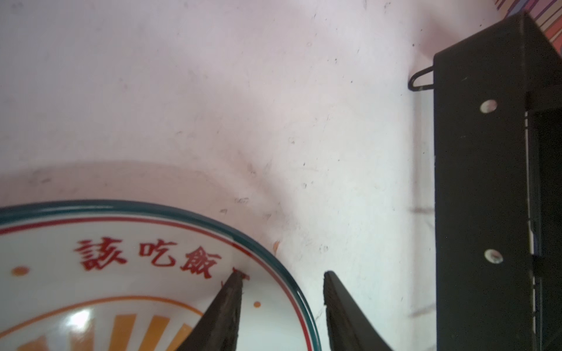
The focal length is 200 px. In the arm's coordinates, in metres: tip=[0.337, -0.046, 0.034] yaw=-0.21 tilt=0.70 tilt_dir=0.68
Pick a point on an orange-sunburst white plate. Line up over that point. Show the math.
Orange-sunburst white plate: pixel (114, 275)
Spot straight below the gripper: (264, 270)
Offset right in the image ~ -0.067 m
Offset up in the image ~ 0.009 m (measured parallel to the ground, though from here the point appears below the landing spot)
Image right, in the arm's axes = (cos(yaw), sin(yaw)) = (cos(-0.21), sin(-0.21)) = (0.978, -0.208)
Image up, in the arm's axes = (-sin(yaw), cos(yaw)) = (0.208, 0.978)
Move = offset right * image right + offset up * image up = -0.067 * (0.978, -0.208) + 0.009 * (0.208, 0.978) = (-0.064, 0.023) m
Target = tip + move = (0.337, -0.046) + (-0.064, 0.023) = (0.273, -0.023) m
Length of the move = sqrt((-0.064)**2 + 0.023**2) = 0.068 m
Lined up already (within 0.02 m)? 0.068 >= 0.02, so no
